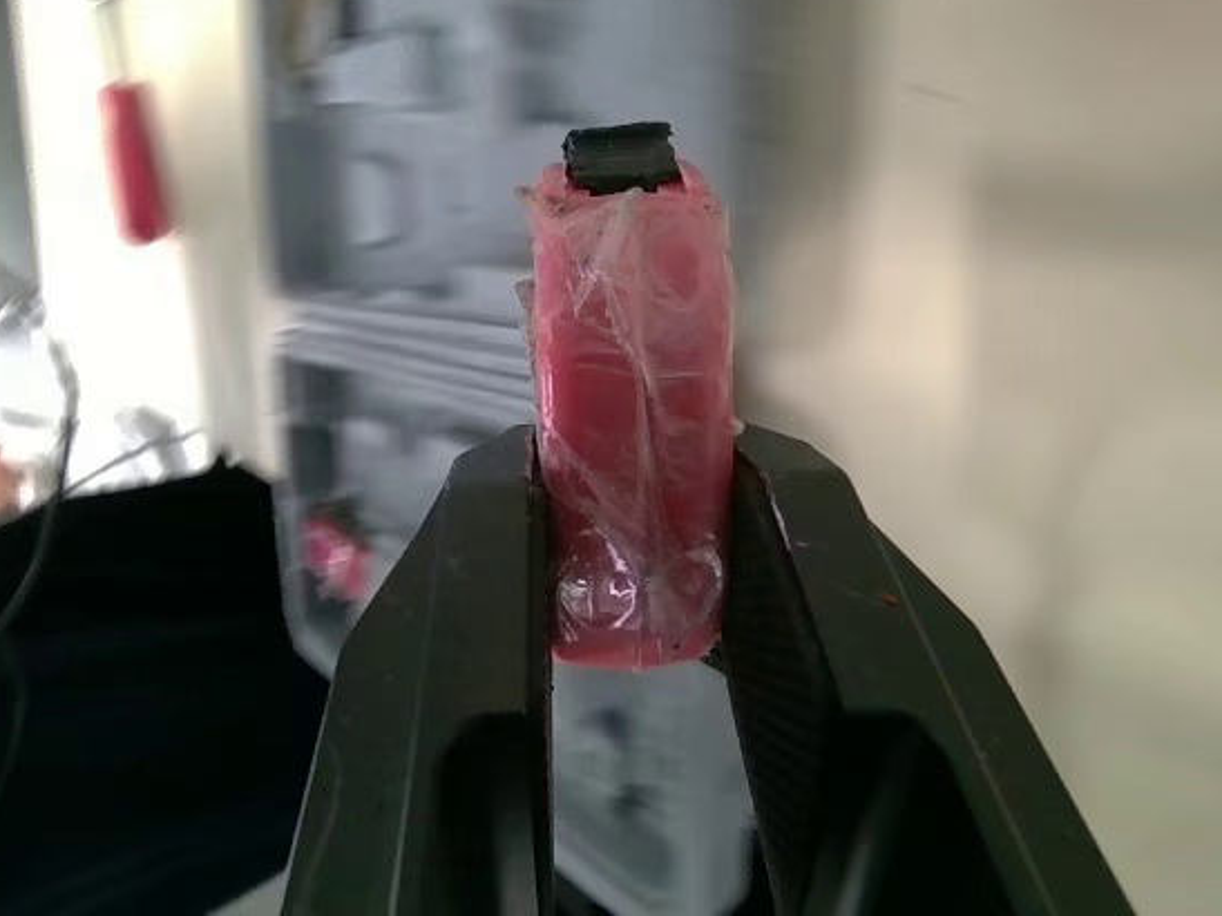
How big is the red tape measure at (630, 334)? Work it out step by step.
Physical size ~ 5.1 cm
Opposite edges: (627, 126), (635, 666)
Apparent size = sqrt((635 - 627)**2 + (666 - 126)**2) = 540 px
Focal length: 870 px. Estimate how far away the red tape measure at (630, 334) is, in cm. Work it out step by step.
Depth = focal length * physical size / apparent size = 870 * 5.1 / 540 = 8.2 cm
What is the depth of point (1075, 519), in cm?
13.0
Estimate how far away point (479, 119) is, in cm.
22.4
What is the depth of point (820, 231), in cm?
15.7
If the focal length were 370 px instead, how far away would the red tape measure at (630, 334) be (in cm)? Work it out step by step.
Depth = focal length * physical size / apparent size = 370 * 5.1 / 540 = 3.5 cm
